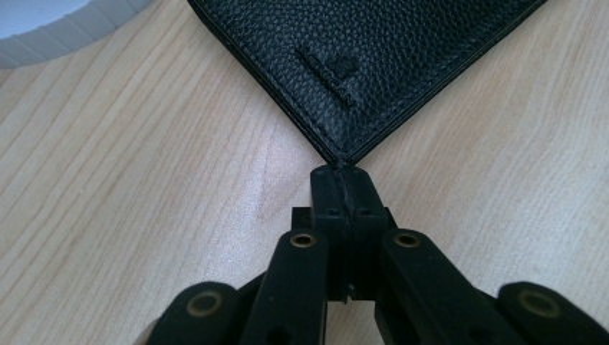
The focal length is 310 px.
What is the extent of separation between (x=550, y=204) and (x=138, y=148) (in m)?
0.153

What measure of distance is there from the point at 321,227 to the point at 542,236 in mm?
86

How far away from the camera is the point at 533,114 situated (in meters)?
0.118

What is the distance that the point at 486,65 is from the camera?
122 mm

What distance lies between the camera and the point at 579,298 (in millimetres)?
105

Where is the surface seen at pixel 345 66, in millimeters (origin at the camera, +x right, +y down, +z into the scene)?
(14, -37, 108)

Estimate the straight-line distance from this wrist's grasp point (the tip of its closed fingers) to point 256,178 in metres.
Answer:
0.028

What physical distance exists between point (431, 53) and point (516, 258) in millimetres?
77

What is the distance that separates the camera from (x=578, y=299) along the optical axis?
0.343 feet

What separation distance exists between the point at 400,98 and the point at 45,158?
13.4 cm

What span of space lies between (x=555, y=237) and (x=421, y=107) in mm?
65

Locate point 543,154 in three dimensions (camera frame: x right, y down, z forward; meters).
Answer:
(0.089, -0.007, 0.115)

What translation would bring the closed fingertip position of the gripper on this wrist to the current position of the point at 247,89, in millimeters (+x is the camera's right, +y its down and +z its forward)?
(-32, -40, 8)

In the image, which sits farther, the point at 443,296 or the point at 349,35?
the point at 349,35

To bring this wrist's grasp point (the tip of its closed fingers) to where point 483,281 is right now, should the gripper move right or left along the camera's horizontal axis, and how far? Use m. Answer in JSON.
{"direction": "right", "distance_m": 0.052}

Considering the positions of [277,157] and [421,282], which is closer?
[421,282]

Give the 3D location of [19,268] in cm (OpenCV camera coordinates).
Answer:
(-10.2, 3.4, 11.1)

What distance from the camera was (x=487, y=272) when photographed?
0.351 feet

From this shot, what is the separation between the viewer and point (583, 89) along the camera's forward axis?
0.119 metres

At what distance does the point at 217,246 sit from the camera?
0.111 m

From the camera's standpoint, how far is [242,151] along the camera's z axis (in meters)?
0.117

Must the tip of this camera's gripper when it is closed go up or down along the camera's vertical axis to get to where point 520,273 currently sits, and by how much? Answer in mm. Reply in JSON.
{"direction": "down", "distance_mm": 27}

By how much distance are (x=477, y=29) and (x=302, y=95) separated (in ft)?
0.224

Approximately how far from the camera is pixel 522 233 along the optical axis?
0.109 metres

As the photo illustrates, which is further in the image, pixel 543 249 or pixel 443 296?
pixel 543 249
